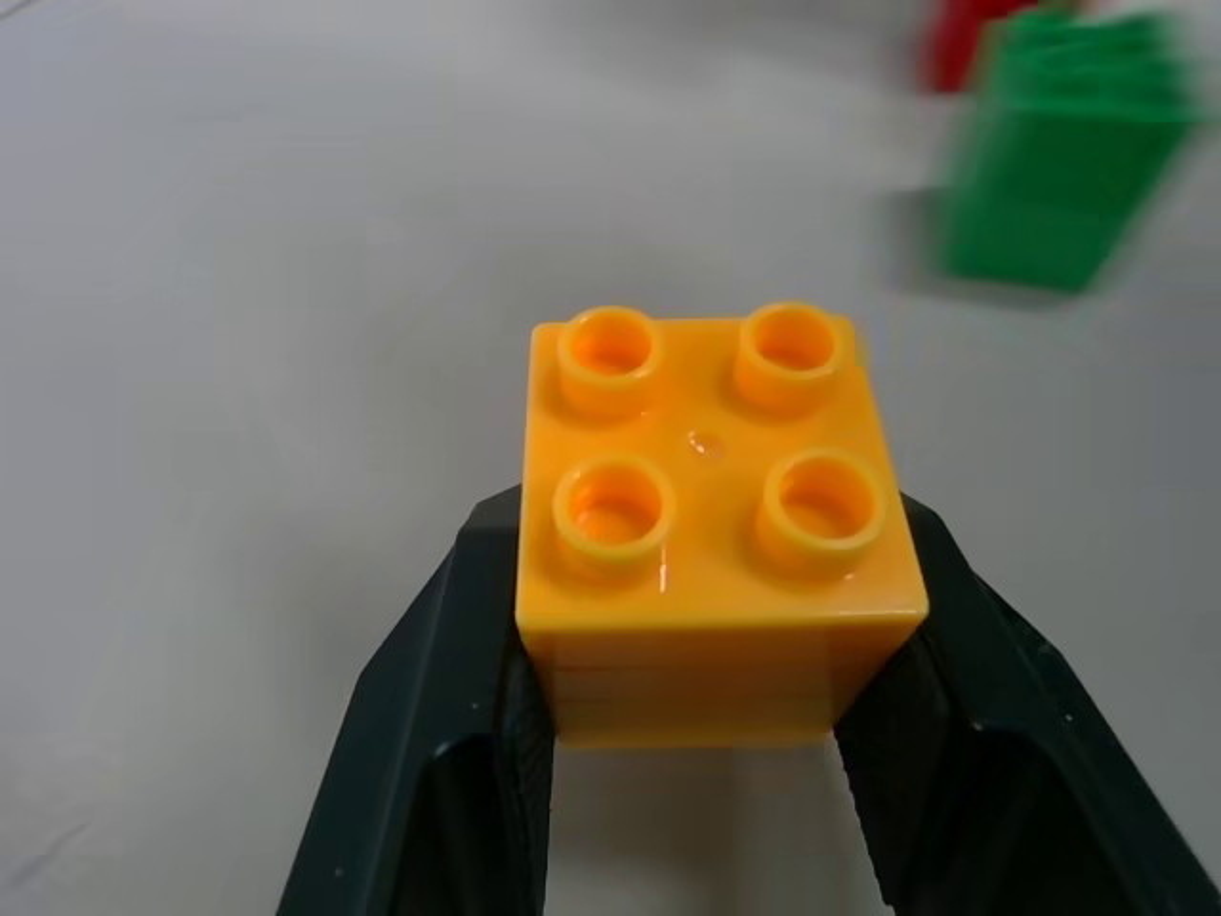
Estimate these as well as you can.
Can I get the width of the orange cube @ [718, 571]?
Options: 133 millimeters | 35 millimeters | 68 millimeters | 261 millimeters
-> 35 millimeters
